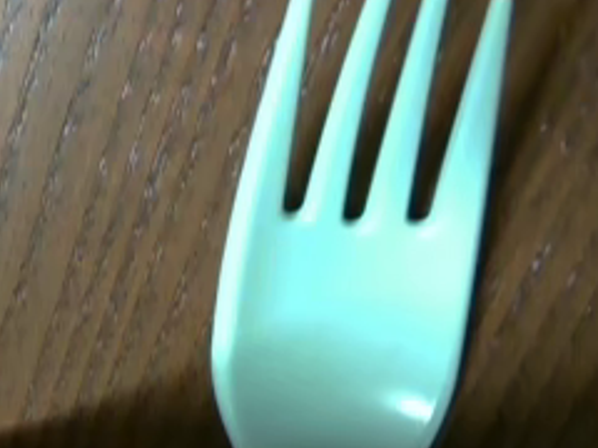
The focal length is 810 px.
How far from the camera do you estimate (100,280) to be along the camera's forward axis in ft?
0.288

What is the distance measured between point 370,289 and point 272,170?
0.016 m

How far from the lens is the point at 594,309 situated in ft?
0.305

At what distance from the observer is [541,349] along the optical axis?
94 millimetres

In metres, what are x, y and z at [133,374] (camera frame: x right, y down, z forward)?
(-0.019, 0.017, 0.091)

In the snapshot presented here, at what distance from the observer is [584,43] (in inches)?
3.31

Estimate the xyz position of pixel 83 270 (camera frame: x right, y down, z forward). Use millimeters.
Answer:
(-24, 5, 87)

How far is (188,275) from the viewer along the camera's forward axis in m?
0.088

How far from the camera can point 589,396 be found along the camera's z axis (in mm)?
96

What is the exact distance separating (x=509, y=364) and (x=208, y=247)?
36 mm

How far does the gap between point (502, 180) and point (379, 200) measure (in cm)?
1.3

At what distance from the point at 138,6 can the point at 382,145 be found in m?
0.028

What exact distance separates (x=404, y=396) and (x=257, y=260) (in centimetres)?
2.2

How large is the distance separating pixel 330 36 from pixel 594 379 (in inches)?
1.90

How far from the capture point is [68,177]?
0.272ft

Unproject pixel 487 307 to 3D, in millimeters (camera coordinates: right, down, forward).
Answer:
(20, 9, 92)

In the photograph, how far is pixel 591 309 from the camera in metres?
0.093

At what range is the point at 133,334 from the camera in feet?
0.294
